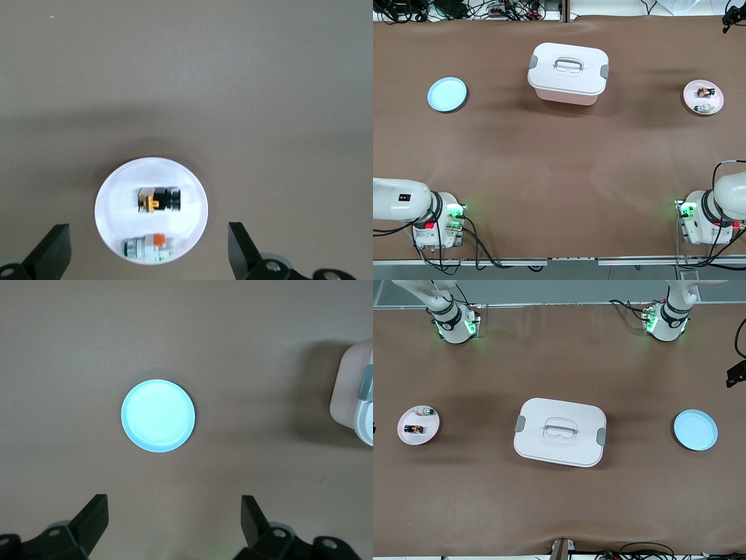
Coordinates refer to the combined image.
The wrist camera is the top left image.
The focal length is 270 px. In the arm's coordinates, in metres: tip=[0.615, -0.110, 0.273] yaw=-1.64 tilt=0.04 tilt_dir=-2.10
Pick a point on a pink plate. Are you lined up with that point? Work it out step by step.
Pink plate: pixel (113, 205)
Spot straight below the gripper: (152, 144)
Gap right in the picture ≈ -0.067 m
Gap up in the picture ≈ -0.102 m
Picture right, in the arm's axes = (cos(yaw), sin(yaw)) = (cos(-1.64), sin(-1.64)) = (-0.069, -0.998)
Picture up, in the arm's axes = (-sin(yaw), cos(yaw)) = (0.998, -0.069)
Move = gap right × picture right + gap up × picture up = -0.067 × (-0.069, -0.998) + (-0.102) × (0.998, -0.069) = (-0.097, 0.074) m
Target = tip + move = (0.615, -0.110) + (-0.097, 0.074) = (0.518, -0.036) m
Length of the move = √((-0.097)² + 0.074²) = 0.122 m
Lined up (within 0.02 m)? 0.122 ≥ 0.02, so no
